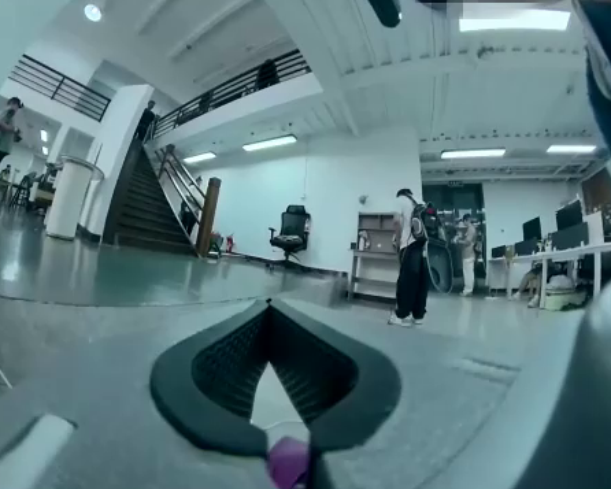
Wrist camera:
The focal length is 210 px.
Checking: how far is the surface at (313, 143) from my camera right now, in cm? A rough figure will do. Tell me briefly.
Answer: The distance between the lens and the surface at (313, 143) is 362 centimetres.
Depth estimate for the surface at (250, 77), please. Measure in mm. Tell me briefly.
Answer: Along the camera's viewing axis, the surface at (250, 77) is 3003 millimetres out.
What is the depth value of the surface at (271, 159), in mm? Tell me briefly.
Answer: The surface at (271, 159) has a depth from the camera of 3991 millimetres.
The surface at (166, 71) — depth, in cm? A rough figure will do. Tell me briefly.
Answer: The surface at (166, 71) has a depth from the camera of 428 centimetres.
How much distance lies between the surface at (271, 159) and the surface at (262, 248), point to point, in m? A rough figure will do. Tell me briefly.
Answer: From the surface at (271, 159) to the surface at (262, 248) it is 1.85 metres.
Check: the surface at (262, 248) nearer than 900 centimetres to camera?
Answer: yes
